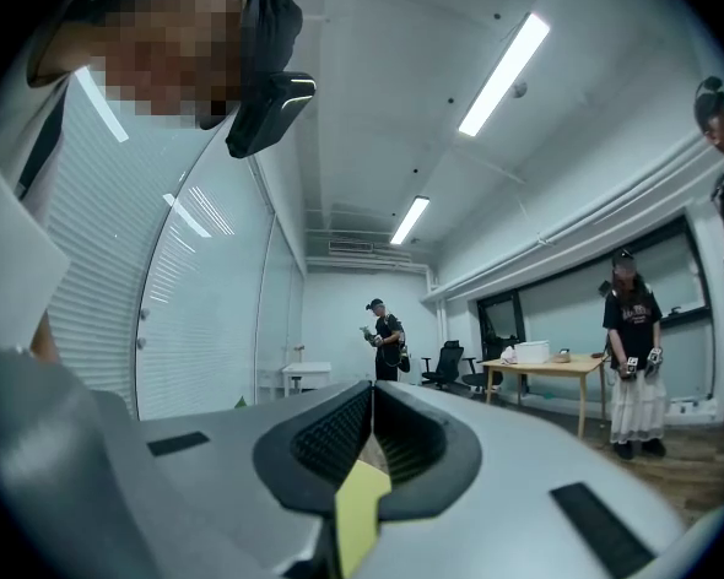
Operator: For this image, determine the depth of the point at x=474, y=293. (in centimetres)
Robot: 278.7 centimetres.
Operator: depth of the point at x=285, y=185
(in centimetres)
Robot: 183.6 centimetres.
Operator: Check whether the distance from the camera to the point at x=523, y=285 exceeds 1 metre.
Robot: Yes.
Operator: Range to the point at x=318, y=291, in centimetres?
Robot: 363.2 centimetres.
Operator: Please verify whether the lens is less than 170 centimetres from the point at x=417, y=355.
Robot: No.
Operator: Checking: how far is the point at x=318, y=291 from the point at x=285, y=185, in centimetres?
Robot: 215.0 centimetres.
